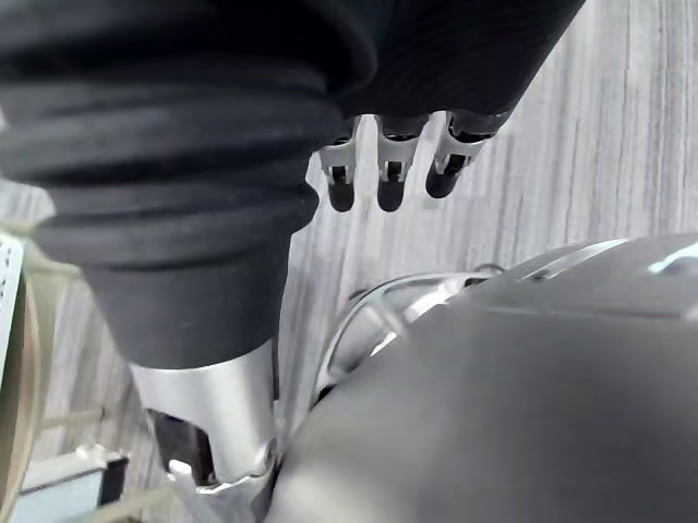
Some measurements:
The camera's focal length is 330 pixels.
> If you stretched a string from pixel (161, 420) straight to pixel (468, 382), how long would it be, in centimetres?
I'd say 6 cm.
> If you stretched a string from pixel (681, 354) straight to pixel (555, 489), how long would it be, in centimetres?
I'd say 4 cm.
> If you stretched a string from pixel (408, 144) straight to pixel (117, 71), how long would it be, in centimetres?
I'd say 13 cm.
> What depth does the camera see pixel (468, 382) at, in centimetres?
Looks like 7 cm.
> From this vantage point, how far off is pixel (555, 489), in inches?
About 3 in.
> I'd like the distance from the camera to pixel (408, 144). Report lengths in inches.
That's 6 in.
